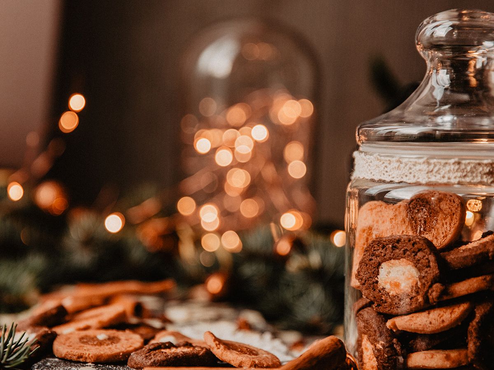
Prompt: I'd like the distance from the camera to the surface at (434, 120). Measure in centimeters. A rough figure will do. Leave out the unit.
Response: 40

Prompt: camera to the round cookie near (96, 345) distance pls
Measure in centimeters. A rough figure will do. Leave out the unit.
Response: 45

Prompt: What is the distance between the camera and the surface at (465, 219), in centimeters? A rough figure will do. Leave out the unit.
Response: 39

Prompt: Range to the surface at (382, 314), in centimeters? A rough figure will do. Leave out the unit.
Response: 40

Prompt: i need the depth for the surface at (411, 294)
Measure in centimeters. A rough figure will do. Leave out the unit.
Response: 39

